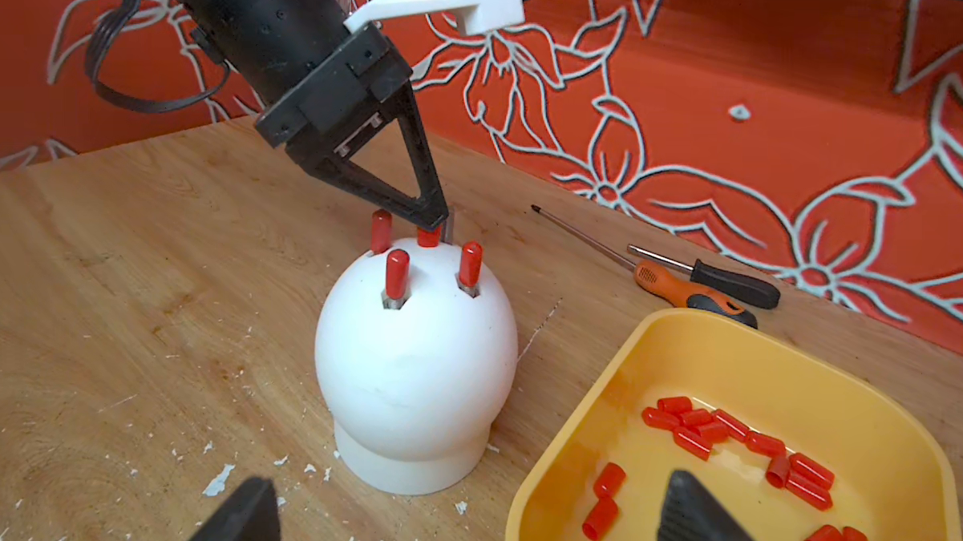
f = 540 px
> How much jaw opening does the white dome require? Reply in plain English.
113 mm
